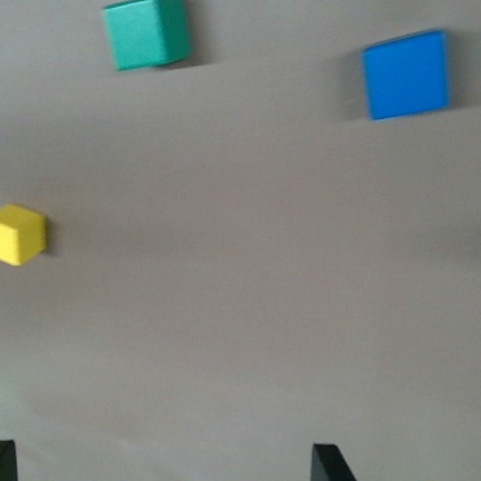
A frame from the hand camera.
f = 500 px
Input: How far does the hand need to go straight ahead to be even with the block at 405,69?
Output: 195 mm
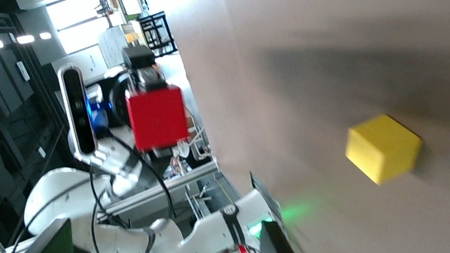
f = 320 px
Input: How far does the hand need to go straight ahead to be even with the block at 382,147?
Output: 163 mm
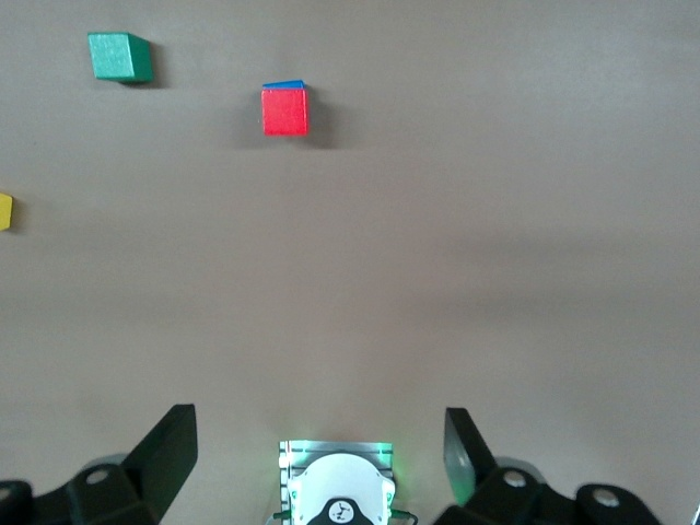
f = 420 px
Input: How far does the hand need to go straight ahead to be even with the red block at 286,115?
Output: 355 mm
